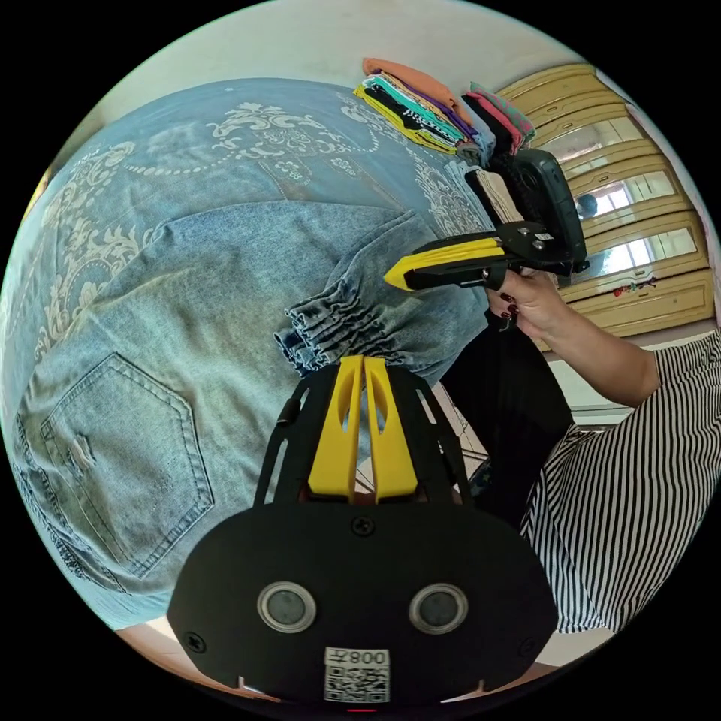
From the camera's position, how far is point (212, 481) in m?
0.176

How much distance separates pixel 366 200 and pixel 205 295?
0.347m

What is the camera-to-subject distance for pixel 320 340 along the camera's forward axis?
223 mm

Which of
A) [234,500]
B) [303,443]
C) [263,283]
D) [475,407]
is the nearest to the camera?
[303,443]

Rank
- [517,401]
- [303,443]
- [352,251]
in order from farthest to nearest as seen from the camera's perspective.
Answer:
1. [517,401]
2. [352,251]
3. [303,443]

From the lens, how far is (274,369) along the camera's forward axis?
0.734 ft

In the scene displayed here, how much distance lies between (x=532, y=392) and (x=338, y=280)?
0.480 meters

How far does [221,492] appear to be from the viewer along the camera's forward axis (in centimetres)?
17.8

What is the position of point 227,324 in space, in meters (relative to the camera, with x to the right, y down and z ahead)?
(-0.149, -0.048, 0.201)

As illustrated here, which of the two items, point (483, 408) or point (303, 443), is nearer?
point (303, 443)

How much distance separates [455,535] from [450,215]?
2.328 feet

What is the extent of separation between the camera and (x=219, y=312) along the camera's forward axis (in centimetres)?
19.7

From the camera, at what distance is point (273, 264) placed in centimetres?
23.6

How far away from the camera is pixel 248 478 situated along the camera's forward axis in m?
0.193

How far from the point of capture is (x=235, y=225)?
205 millimetres

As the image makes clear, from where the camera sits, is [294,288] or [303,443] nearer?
[303,443]

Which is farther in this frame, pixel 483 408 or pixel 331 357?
pixel 483 408

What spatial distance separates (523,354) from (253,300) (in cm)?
57.5

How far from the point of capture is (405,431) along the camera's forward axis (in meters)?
0.081

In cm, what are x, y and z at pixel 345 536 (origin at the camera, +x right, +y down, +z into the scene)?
(-0.5, 4.4, 4.5)

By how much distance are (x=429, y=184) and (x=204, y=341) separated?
2.315 feet

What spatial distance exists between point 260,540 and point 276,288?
0.255 meters

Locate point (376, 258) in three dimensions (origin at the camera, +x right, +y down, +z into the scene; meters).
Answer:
(0.019, -0.163, 0.291)
